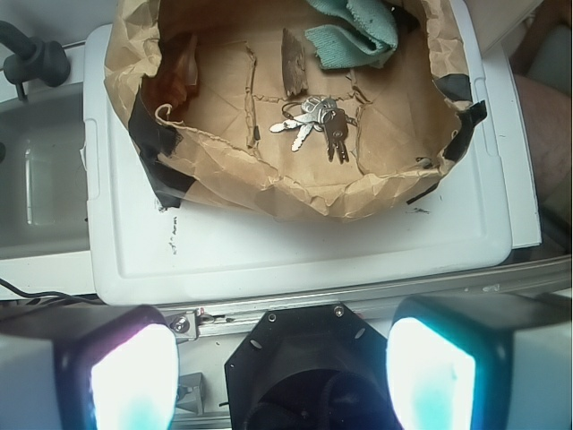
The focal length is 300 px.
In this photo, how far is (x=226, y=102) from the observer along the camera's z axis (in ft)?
0.958

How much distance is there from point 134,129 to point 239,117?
134mm

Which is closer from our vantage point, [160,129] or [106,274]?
[160,129]

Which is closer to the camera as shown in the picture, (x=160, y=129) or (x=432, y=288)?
(x=160, y=129)

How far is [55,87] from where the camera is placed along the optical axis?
32.0cm

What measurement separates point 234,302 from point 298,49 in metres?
0.251

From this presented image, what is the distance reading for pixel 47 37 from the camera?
304 millimetres

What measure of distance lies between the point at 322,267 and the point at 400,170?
11.8 centimetres

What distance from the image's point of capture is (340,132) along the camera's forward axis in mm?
284

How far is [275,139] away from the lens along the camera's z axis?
0.951 feet

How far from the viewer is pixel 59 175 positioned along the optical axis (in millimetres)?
378

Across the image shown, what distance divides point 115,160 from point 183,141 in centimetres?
17.3

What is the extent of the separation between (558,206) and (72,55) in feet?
1.856

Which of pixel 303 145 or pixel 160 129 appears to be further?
pixel 303 145

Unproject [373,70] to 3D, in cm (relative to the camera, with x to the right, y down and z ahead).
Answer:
(10.2, -15.0, 29.0)

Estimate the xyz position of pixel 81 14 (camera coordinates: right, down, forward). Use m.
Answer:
(-0.203, -0.218, 0.287)

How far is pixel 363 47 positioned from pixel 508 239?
0.758 ft

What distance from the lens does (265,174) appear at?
0.158 m

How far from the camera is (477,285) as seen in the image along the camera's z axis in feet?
0.910

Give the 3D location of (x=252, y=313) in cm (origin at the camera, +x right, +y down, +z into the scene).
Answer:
(-1.9, 8.9, 27.9)

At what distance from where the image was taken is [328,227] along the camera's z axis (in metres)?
0.283
